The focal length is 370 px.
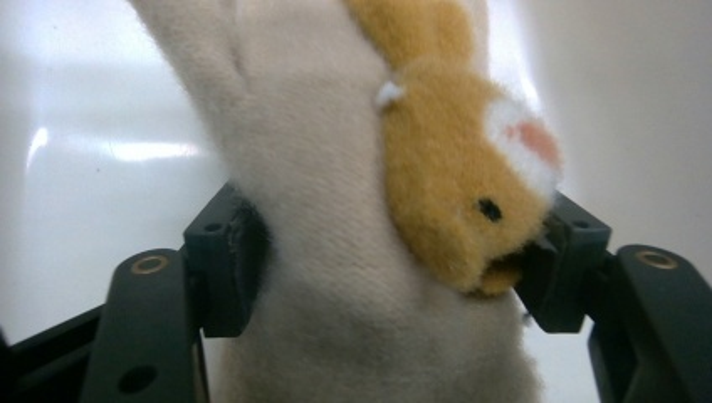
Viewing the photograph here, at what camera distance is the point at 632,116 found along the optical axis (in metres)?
0.168

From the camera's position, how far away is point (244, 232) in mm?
77

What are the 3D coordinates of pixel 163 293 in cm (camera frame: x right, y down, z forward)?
(-3.4, 1.6, 6.4)

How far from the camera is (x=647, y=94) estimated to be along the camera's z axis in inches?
6.83

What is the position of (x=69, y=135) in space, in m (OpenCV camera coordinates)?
(-0.087, -0.020, 0.109)

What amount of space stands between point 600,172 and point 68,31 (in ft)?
0.671

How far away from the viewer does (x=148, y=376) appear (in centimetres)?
5.1

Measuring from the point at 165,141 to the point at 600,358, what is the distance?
0.416ft

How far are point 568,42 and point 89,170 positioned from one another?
201 mm

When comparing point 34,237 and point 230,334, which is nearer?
point 230,334

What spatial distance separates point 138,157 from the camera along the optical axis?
11.2 cm

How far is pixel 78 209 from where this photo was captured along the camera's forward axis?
10.5cm

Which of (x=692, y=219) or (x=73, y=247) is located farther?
(x=692, y=219)

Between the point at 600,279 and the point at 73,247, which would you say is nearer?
the point at 600,279

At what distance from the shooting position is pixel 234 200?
0.275ft

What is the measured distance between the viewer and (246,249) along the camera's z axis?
0.255 feet

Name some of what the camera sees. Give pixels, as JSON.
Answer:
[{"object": "plush toy", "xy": [361, 209]}]

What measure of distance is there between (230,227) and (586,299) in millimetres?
76
